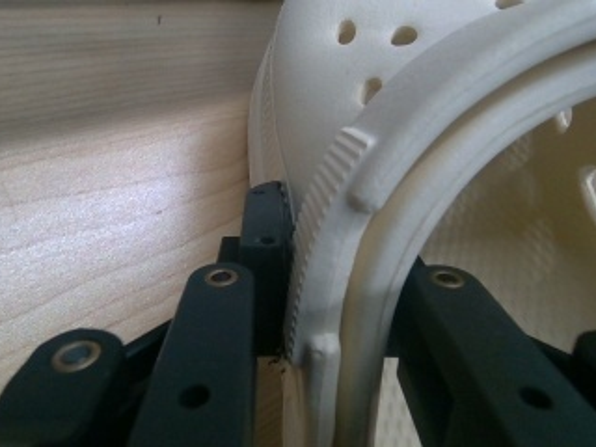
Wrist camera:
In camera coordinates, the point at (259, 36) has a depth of 7.5 in.
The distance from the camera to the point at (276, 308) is 3.3 in.
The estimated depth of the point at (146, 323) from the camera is 5.0 in.
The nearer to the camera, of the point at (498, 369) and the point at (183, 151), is the point at (498, 369).
